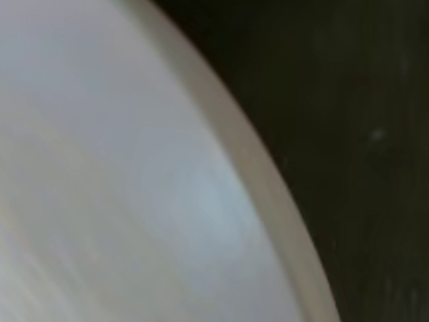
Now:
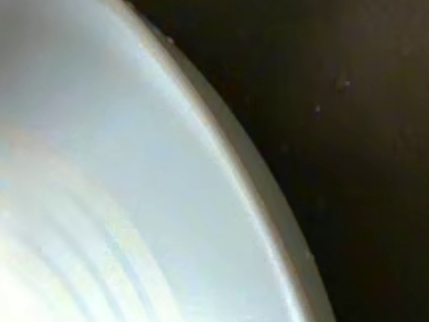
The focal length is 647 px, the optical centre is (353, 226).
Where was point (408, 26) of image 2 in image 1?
[372, 230]
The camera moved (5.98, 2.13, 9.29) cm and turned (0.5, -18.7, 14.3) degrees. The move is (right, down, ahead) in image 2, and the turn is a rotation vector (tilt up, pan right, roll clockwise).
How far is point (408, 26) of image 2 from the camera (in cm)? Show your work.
In image 1: (372, 230)
Lens distortion: small
With the camera's turn undone = (372, 230) rotated by (-0.5, 18.7, -14.3) degrees = (592, 203)
Disparity in x = 592 - 408 = 184 px
Pixels from centre = 592 - 353 = 239 px
Depth = (focal length × move right - pixels from centre × move ahead) / disparity = (647 × 5.98 - 239 × 9.29) / 184 = (3869.06 - 2220.31) / 184 = 1648.75 / 184 = 9.0 cm
